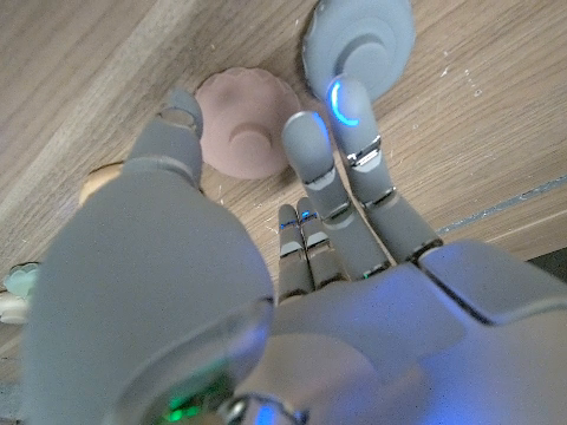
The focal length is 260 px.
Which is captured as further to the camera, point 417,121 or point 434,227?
point 434,227

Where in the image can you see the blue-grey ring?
[360, 34]

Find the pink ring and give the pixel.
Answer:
(240, 141)

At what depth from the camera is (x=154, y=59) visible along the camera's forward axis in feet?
0.48

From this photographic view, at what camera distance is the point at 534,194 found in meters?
0.29

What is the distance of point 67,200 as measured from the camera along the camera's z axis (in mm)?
218

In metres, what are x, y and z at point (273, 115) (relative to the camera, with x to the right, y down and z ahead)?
(-0.006, -0.053, 0.159)

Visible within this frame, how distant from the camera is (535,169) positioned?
0.26 meters

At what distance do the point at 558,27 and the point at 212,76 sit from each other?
0.21 m

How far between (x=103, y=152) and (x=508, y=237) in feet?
1.67

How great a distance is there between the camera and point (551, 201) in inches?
12.32

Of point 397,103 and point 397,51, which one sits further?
point 397,103

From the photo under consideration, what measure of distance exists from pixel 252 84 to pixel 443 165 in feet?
0.63

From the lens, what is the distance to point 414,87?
176 mm

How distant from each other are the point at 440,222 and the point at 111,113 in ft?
1.14

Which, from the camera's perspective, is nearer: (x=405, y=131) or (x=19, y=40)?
(x=19, y=40)

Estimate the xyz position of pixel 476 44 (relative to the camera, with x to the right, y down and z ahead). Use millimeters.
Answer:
(120, -95, 158)

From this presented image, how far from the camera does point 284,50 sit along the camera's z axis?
15.0 cm

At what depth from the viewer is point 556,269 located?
463mm
